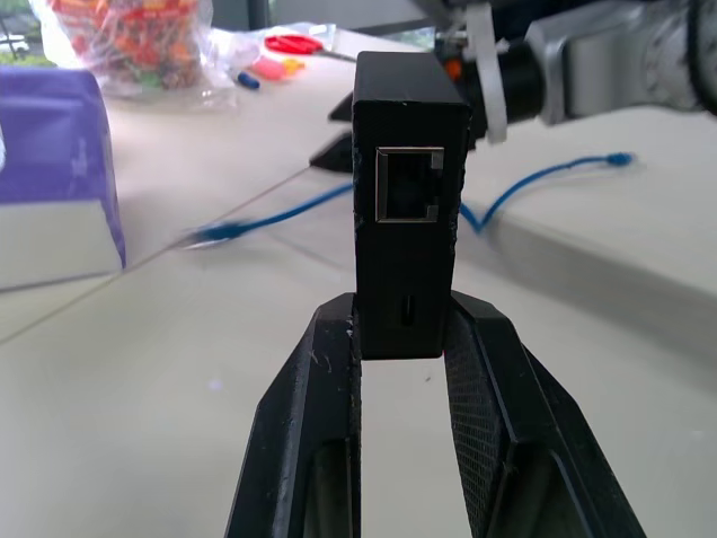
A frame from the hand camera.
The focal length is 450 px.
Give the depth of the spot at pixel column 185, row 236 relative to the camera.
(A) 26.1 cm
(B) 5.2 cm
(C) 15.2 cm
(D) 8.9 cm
A
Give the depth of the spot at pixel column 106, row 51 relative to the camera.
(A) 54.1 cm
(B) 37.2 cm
B
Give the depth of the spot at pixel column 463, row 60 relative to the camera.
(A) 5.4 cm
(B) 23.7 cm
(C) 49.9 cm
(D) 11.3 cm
B
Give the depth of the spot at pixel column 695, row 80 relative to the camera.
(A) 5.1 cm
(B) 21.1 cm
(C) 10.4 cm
B
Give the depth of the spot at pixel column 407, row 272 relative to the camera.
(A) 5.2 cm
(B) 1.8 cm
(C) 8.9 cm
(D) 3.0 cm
C
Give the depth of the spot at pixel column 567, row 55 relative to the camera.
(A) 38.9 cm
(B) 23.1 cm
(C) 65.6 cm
B
